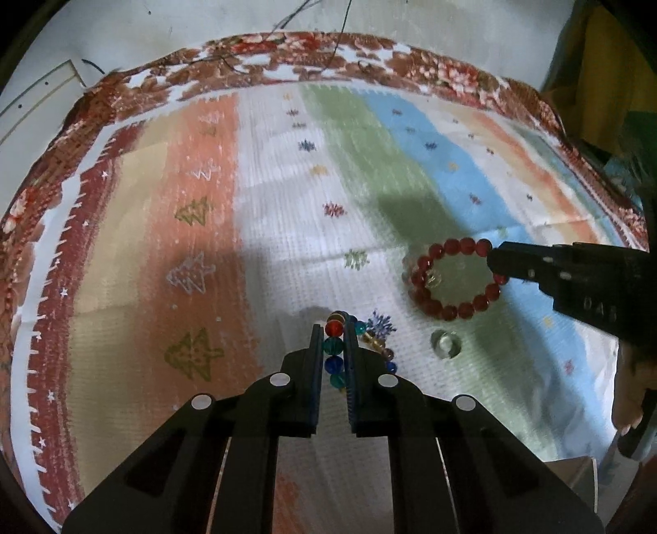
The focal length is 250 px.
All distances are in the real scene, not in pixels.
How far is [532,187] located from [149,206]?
57.6cm

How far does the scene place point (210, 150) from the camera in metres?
0.261

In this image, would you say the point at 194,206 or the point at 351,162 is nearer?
the point at 194,206

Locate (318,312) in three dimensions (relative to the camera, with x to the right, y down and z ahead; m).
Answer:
(-0.010, 0.028, 0.175)

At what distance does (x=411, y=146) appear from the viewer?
320mm

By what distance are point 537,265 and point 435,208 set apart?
15.6 centimetres

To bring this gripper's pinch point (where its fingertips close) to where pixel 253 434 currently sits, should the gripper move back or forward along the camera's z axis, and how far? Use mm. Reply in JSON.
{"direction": "back", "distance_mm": 79}

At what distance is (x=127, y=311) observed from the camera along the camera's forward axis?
0.151m

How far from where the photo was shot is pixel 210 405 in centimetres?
6.0

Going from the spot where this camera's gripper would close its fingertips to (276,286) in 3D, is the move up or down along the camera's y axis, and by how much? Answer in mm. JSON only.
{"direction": "up", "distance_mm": 24}

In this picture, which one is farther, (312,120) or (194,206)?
(312,120)

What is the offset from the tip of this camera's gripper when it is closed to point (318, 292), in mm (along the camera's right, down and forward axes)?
(-10, -20, 53)

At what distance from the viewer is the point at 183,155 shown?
0.254 meters

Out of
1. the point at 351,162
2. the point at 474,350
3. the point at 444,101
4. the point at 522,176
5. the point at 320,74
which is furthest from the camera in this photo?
the point at 444,101

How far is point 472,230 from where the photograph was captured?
24.3cm

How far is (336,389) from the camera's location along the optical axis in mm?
148

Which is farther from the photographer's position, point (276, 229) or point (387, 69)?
point (387, 69)

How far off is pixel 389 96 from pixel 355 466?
583 millimetres

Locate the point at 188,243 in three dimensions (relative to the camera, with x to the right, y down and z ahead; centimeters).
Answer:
(-12.3, -2.4, 19.1)

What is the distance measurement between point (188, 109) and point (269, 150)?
245 millimetres

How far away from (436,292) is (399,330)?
5.0cm

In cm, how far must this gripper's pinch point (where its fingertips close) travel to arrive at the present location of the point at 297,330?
4.3

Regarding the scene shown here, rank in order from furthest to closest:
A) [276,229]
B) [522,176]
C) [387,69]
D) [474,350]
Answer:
[387,69] → [522,176] → [276,229] → [474,350]

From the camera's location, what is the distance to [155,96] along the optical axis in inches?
14.28

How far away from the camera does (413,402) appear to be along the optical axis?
66 millimetres

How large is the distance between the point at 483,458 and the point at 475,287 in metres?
0.192

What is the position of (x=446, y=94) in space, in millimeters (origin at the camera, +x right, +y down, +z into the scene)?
(330, -516, 546)
